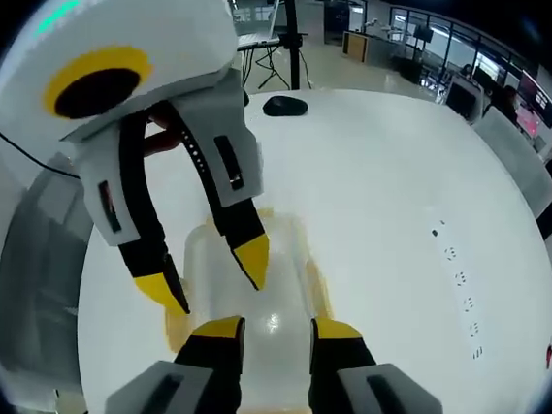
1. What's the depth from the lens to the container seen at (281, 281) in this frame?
22.0cm
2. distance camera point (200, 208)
28.7cm
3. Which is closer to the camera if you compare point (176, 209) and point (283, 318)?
point (283, 318)
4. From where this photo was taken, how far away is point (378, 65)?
303.7cm
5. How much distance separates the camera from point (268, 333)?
18.6cm
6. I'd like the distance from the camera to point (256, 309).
20.2cm
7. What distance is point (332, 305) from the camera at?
19.9cm
